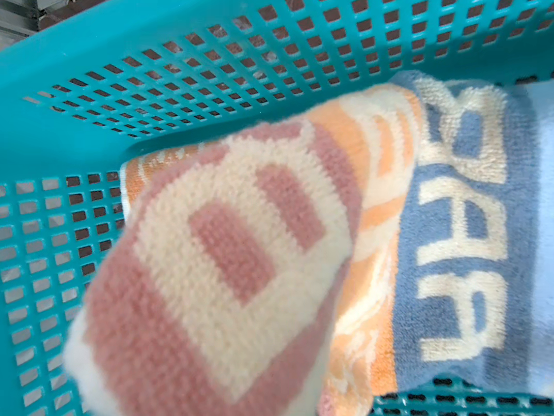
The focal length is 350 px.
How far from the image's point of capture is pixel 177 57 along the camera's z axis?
0.144 meters

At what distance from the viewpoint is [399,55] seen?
0.535 feet

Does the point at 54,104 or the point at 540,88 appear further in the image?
the point at 54,104

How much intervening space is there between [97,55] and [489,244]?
0.548 feet

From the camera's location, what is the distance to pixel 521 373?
13.6 cm

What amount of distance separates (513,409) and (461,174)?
142 millimetres

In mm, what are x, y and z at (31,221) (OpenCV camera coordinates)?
(-140, 6, 197)

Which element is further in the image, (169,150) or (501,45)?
(169,150)

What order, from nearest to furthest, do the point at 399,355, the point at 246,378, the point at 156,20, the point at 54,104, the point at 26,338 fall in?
the point at 246,378
the point at 156,20
the point at 399,355
the point at 54,104
the point at 26,338

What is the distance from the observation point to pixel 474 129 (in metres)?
0.123

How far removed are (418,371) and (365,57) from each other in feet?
0.421

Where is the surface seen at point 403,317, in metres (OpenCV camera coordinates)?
(0.049, 0.039, 0.140)

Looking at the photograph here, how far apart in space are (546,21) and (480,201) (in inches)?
3.38

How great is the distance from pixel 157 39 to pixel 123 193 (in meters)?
0.127

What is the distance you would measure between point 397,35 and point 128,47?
0.373 ft

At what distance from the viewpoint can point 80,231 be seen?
224 millimetres

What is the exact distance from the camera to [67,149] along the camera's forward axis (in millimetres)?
208

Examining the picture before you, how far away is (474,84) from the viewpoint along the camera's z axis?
0.406 ft

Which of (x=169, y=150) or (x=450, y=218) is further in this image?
(x=169, y=150)

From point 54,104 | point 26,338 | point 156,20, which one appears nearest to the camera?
point 156,20

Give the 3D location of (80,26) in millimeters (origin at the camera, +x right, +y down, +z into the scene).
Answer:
(-77, -66, 129)

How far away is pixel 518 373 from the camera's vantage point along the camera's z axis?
13.6 centimetres

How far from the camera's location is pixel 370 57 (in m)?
0.162
